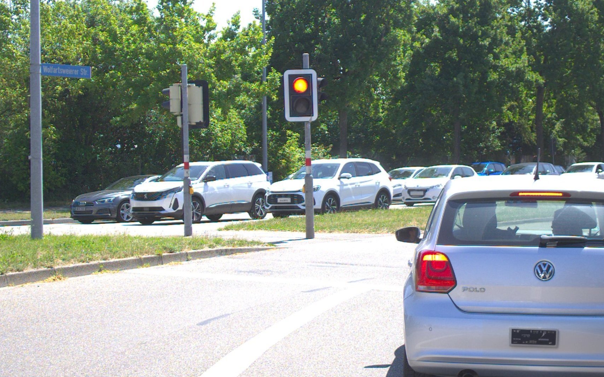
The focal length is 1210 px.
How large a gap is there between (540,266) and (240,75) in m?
35.9

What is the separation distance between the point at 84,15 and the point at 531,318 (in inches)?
1371

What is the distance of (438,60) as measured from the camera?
59815 millimetres

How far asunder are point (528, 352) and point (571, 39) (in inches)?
2248

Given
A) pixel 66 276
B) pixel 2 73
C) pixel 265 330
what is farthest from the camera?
pixel 2 73

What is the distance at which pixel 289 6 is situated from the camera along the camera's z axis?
156 feet

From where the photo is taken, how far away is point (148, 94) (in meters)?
40.9

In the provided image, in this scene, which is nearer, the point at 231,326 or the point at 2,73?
the point at 231,326

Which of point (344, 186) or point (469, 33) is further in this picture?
point (469, 33)

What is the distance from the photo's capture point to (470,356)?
697cm

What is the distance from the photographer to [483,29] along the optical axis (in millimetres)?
56031

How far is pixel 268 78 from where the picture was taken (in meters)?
49.1

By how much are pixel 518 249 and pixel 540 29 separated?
192ft

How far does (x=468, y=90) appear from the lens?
55319mm

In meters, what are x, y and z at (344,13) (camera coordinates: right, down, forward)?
(1.66, -6.80, 47.34)

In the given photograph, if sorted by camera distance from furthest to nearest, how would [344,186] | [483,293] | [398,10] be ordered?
[398,10]
[344,186]
[483,293]

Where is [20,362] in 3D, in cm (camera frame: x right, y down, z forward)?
(-218, 134, 936)

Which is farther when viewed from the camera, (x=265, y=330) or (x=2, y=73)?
(x=2, y=73)

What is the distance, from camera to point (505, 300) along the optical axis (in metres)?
6.98

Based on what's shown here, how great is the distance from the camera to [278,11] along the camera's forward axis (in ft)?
155

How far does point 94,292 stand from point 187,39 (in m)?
26.3

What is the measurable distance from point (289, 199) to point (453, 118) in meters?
32.8

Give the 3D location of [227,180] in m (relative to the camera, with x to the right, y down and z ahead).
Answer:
(-2.00, -0.20, 32.18)
